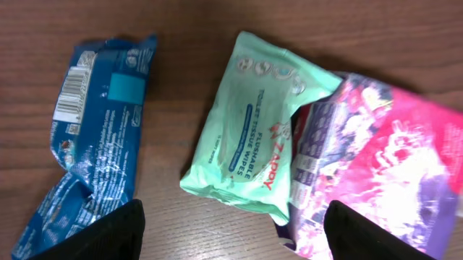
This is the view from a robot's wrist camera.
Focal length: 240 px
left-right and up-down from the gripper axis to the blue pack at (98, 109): 8 centimeters left, 2 centimeters up
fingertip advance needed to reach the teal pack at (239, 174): 6 centimeters
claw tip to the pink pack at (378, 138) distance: 11 centimeters
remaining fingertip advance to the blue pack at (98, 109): 6 centimeters
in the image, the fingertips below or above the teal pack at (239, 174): below
